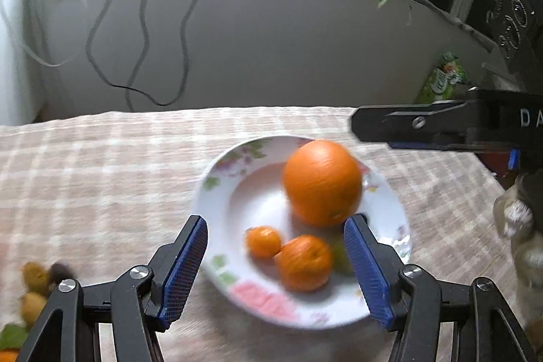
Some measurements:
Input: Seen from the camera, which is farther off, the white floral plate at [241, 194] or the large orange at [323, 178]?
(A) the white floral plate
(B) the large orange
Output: (A)
